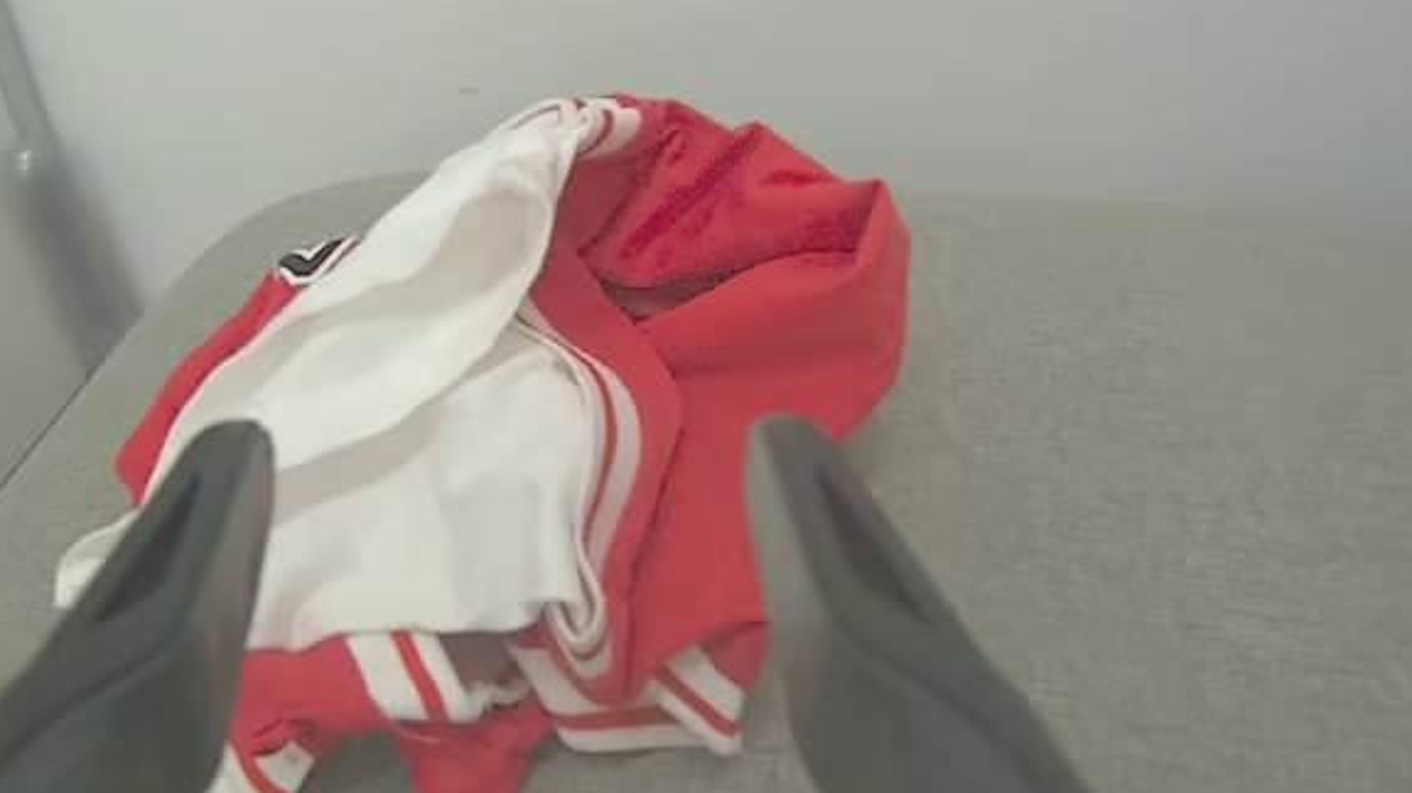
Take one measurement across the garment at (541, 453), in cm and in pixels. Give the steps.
Real size ≈ 12.9 cm
Opposite edges: (454, 156), (630, 752)
Size in pixels = √((630 - 454)² + (752 - 156)²) = 621 px
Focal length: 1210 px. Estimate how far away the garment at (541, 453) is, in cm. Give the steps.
Depth = focal length · real size / size in pixels = 1210 · 12.9 / 621 = 25.1 cm
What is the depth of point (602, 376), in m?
0.246
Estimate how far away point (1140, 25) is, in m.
0.559
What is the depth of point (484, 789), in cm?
23.5
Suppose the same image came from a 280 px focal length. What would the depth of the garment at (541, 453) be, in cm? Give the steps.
Depth = focal length · real size / size in pixels = 280 · 12.9 / 621 = 5.8 cm
